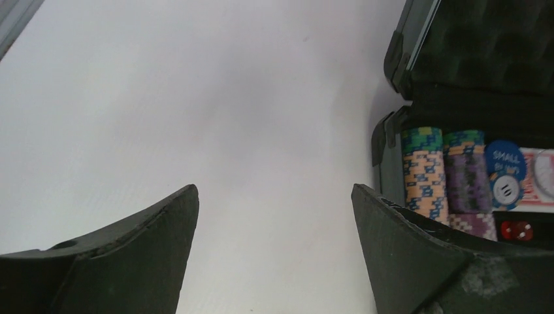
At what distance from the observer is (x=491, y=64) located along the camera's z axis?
0.253 meters

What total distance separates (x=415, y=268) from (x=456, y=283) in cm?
1.9

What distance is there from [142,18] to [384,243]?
0.965ft

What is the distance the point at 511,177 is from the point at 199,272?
0.304m

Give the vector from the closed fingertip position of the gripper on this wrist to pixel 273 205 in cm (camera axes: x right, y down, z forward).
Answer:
(-0.3, 2.5, 11.0)

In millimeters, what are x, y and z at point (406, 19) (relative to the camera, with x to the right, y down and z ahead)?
(106, -115, 230)

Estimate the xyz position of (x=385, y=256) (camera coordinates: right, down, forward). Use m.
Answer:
(0.040, 0.037, 0.106)

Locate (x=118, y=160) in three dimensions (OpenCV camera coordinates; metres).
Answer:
(-0.140, 0.002, 0.244)

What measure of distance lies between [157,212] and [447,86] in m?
0.257

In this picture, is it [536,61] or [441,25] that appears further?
[536,61]

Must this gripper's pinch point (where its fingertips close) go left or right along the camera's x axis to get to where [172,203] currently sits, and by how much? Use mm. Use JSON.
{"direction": "left", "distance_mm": 42}

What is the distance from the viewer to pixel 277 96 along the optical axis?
11.06 inches

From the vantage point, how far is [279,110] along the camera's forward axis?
0.278 metres

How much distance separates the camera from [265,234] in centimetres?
25.3

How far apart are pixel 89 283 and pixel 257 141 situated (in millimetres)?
210

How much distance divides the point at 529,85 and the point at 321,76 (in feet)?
0.647

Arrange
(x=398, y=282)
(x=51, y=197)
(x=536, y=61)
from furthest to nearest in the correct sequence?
(x=536, y=61) → (x=51, y=197) → (x=398, y=282)

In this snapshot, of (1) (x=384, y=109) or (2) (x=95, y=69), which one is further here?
(1) (x=384, y=109)

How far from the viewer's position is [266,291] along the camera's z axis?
0.243m

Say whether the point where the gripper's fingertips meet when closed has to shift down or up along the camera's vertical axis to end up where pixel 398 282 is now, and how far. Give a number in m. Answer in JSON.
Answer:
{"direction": "down", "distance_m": 0.024}

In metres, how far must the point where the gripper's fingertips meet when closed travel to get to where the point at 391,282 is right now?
0.070

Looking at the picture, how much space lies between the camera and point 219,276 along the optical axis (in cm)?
23.9

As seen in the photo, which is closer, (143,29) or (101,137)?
(101,137)

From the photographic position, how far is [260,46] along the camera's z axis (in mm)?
289

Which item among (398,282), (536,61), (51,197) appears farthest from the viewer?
(536,61)

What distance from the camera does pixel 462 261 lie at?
61 millimetres

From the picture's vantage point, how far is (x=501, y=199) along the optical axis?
10.49 inches
